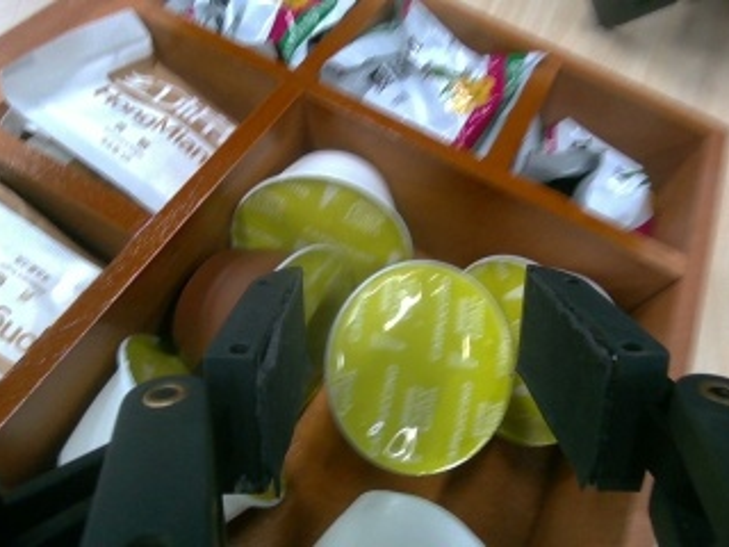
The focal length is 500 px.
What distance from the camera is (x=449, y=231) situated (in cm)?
16.1

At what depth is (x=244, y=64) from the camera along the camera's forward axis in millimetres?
148

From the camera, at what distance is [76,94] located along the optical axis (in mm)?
138

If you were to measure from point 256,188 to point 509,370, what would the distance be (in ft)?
0.273

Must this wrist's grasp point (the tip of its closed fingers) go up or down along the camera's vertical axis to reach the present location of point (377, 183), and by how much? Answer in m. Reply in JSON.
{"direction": "up", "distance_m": 0.035}

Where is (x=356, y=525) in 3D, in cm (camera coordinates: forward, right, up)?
(10.5, -0.2, -5.4)

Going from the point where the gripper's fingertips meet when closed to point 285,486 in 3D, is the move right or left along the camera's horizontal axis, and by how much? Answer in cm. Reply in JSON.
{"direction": "left", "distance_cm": 3.2}

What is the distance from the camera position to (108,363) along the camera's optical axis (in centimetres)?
11.4

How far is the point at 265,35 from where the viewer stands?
16.3 centimetres

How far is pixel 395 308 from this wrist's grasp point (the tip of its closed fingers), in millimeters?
11

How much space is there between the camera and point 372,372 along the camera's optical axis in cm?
12.0

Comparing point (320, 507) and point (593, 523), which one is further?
point (320, 507)

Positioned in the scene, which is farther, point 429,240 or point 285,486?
point 429,240

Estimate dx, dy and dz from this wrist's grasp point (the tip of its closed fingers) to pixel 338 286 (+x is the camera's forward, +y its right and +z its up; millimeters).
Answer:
(25, -17, 4)

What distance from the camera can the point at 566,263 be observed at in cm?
14.8

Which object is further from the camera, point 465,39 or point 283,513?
point 465,39

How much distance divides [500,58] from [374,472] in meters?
0.142

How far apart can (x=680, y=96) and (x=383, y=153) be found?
188 millimetres

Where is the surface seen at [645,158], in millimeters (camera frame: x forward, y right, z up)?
(174, 100, 41)

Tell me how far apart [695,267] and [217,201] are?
0.130m

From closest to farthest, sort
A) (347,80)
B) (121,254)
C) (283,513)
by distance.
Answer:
(121,254), (283,513), (347,80)

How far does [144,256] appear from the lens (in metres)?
0.114

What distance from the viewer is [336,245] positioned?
0.460 feet

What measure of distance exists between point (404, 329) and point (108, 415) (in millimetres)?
69

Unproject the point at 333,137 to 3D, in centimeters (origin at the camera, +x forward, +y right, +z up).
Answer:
(15.3, -1.0, 4.2)

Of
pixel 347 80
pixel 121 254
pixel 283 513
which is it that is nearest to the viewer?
pixel 121 254

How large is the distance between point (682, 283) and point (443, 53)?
106 millimetres
